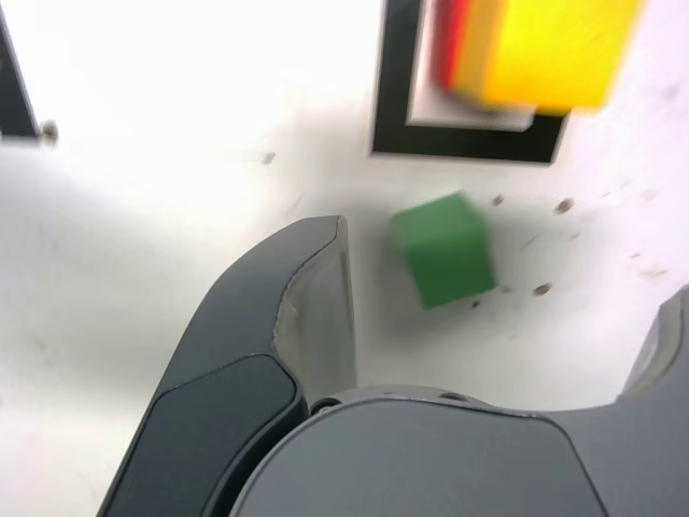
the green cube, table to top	1.5 inches
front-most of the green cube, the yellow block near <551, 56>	the yellow block
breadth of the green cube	1.6 inches
